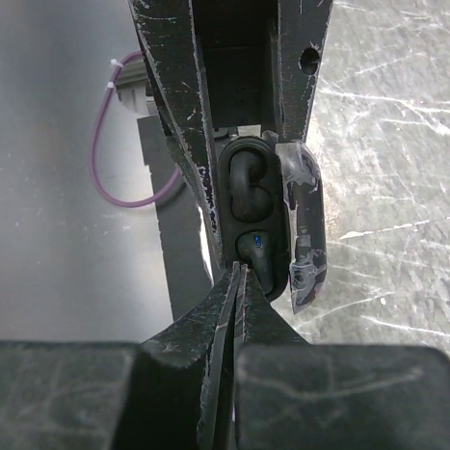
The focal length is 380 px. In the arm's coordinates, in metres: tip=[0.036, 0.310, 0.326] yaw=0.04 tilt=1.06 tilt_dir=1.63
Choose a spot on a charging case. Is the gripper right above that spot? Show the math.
Charging case: pixel (254, 206)
Spot straight below the gripper: (261, 291)
Error right in the picture ≈ 0.006 m
Error up in the picture ≈ 0.027 m
Picture right, in the arm's axes = (cos(yaw), sin(yaw)) = (cos(0.04), sin(0.04)) = (0.999, 0.040)
Picture up, in the arm's axes = (-sin(yaw), cos(yaw)) = (-0.040, 0.999)
Move = error right * picture right + error up * picture up = 0.006 * (0.999, 0.040) + 0.027 * (-0.040, 0.999) = (0.005, 0.027) m
New position = tip + move = (0.036, 0.310) + (0.005, 0.027) = (0.041, 0.337) m
Distance to move = sqrt(0.005^2 + 0.027^2) = 0.027 m
Lined up (within 0.02 m)? 0.027 >= 0.02, so no
